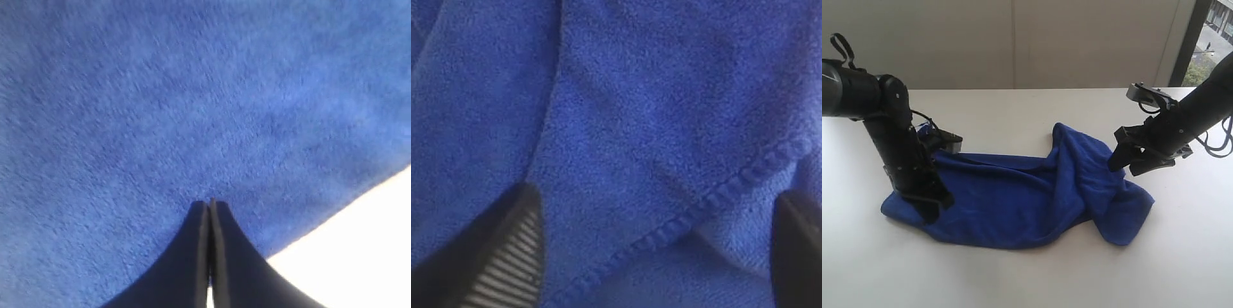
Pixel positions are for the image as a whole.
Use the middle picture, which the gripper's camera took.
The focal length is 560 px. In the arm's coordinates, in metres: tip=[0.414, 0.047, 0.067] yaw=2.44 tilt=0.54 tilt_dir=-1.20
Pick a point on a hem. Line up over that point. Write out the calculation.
Hem: at (749, 179)
Going straight down, the gripper lands at: (722, 184)
Gap right in the image ≈ 0.008 m
Gap up in the image ≈ 0.003 m
Image right, in the arm's axes = (cos(yaw), sin(yaw)) = (cos(2.44), sin(2.44)) = (-0.764, 0.645)
Image up, in the arm's axes = (-sin(yaw), cos(yaw)) = (-0.645, -0.764)
Move = gap right × image right + gap up × image up = 0.008 × (-0.764, 0.645) + 0.003 × (-0.645, -0.764) = (-0.008, 0.003) m
Goal = tip + move = (0.414, 0.047) + (-0.008, 0.003) = (0.406, 0.050) m
Distance to move = √((-0.008)² + 0.003²) = 0.009 m
Lined up before moving (within 0.02 m)? 0.009 < 0.02, so yes
